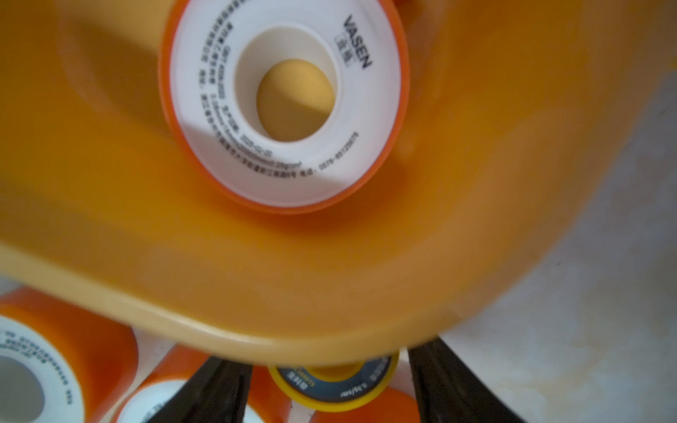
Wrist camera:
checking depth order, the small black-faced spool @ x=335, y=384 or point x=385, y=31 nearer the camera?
point x=385, y=31
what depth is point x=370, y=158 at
0.077 m
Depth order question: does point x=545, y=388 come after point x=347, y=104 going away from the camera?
yes
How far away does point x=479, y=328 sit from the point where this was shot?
0.113 m
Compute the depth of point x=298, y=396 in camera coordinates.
0.099 m
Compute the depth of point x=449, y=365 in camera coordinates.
0.071 m
